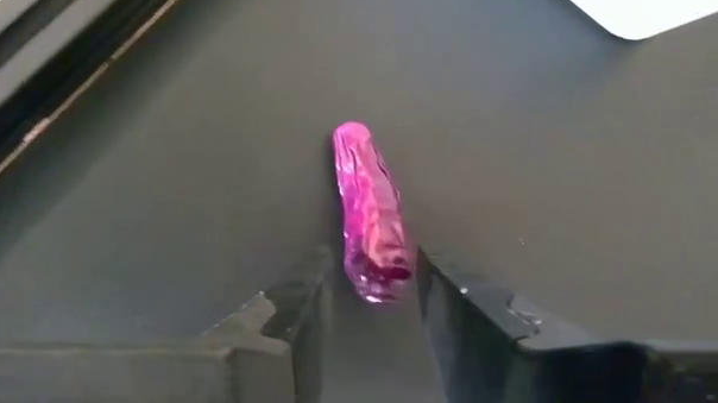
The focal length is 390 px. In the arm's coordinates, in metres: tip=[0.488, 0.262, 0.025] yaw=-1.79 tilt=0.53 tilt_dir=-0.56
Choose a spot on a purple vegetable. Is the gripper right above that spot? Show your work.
Purple vegetable: at (370, 214)
Spot straight below the gripper: (376, 261)
Offset right in the image ≈ -0.003 m
Offset up in the image ≈ 0.013 m
Image right, in the arm's axes = (cos(yaw), sin(yaw)) = (cos(-1.79), sin(-1.79)) = (-0.217, -0.976)
Image up, in the arm's axes = (-sin(yaw), cos(yaw)) = (0.976, -0.217)
Move = offset right × image right + offset up × image up = -0.003 × (-0.217, -0.976) + 0.013 × (0.976, -0.217) = (0.013, 0.000) m
Goal = tip + move = (0.488, 0.262) + (0.013, 0.000) = (0.501, 0.262) m
Length of the move = √(0.013² + 0.000²) = 0.013 m
Lined up (within 0.02 m)? 0.013 < 0.02, so yes
